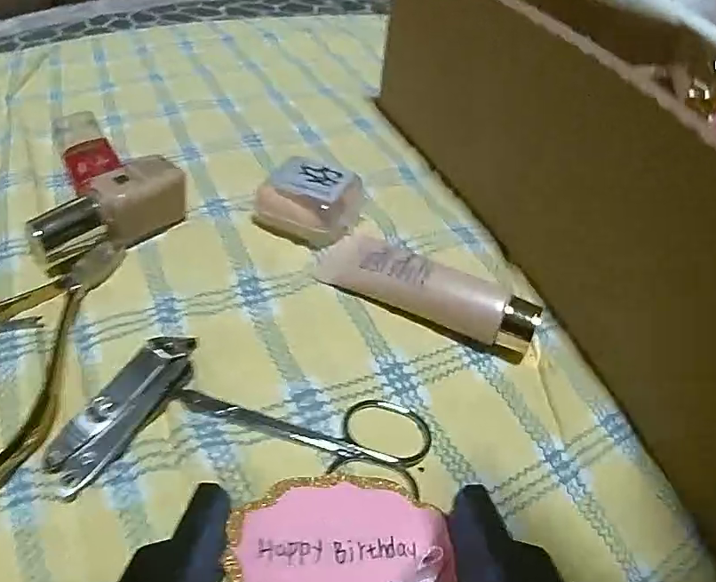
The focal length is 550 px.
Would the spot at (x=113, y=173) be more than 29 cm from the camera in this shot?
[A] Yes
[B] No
B

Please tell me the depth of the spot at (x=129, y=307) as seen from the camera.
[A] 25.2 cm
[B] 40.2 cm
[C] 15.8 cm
C

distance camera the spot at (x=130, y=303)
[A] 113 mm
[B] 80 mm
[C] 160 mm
C

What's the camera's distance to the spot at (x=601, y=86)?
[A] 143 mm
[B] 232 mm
A

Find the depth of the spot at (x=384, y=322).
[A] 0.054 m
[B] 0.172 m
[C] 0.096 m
B

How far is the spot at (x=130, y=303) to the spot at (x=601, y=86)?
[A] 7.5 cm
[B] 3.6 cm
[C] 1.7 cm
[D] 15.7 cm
D

